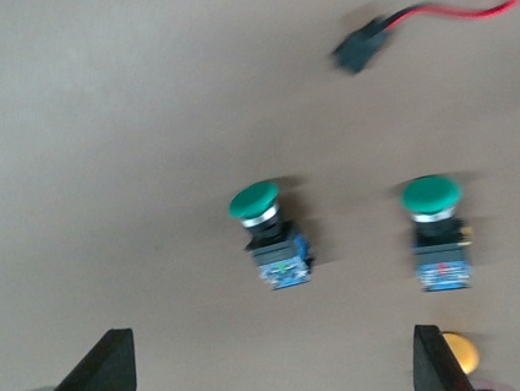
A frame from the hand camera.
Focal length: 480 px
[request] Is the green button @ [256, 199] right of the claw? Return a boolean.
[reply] false
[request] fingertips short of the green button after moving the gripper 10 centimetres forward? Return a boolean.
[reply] true
